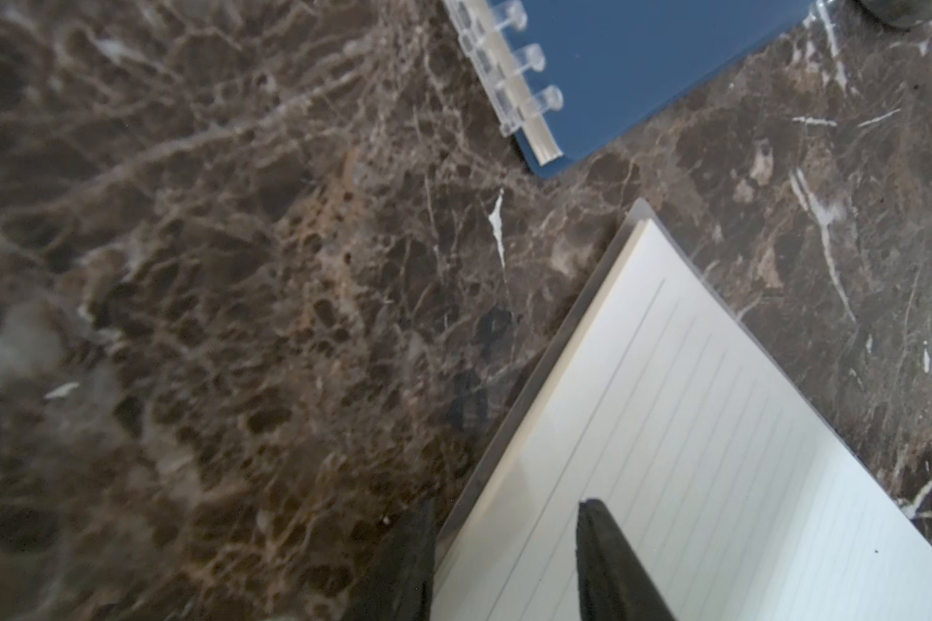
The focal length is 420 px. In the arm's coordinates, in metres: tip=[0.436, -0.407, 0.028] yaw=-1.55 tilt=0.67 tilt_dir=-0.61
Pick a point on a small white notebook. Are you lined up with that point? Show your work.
Small white notebook: pixel (668, 424)
Spot straight below the gripper: (489, 506)
Gap right in the image ≈ 0.059 m
Gap up in the image ≈ 0.013 m
Image right, in the arm's axes = (cos(yaw), sin(yaw)) = (cos(-1.55), sin(-1.55)) = (0.021, -1.000)
Image up, in the arm's axes = (-sin(yaw), cos(yaw)) = (1.000, 0.021)
Move = gap right × image right + gap up × image up = 0.059 × (0.021, -1.000) + 0.013 × (1.000, 0.021) = (0.014, -0.059) m
Target = tip + move = (0.436, -0.407) + (0.014, -0.059) = (0.450, -0.466) m
Distance to move = √(0.014² + (-0.059)²) = 0.061 m
Lined up (within 0.02 m)? 0.061 ≥ 0.02, so no
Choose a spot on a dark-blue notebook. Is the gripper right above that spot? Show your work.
Dark-blue notebook: pixel (606, 11)
Spot straight below the gripper: (489, 506)
Gap right in the image ≈ 0.030 m
Gap up in the image ≈ 0.120 m
Image right, in the arm's axes = (cos(yaw), sin(yaw)) = (cos(-1.55), sin(-1.55)) = (0.021, -1.000)
Image up, in the arm's axes = (-sin(yaw), cos(yaw)) = (1.000, 0.021)
Move = gap right × image right + gap up × image up = 0.030 × (0.021, -1.000) + 0.120 × (1.000, 0.021) = (0.121, -0.027) m
Target = tip + move = (0.436, -0.407) + (0.121, -0.027) = (0.557, -0.434) m
Distance to move = √(0.121² + (-0.027)²) = 0.124 m
Lined up (within 0.02 m)? 0.124 ≥ 0.02, so no
